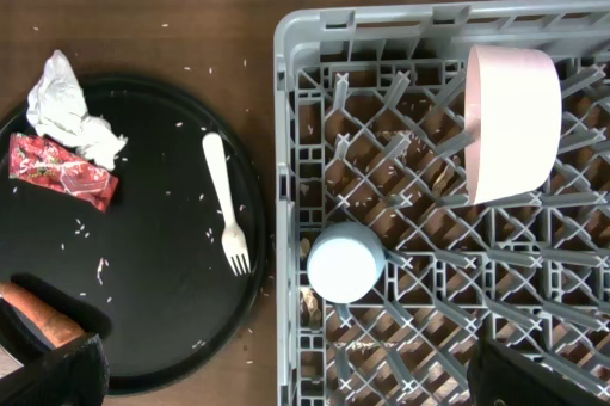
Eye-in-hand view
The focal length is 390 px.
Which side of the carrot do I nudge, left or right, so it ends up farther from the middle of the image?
Right.
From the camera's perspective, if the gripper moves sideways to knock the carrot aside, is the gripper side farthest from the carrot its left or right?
Right.
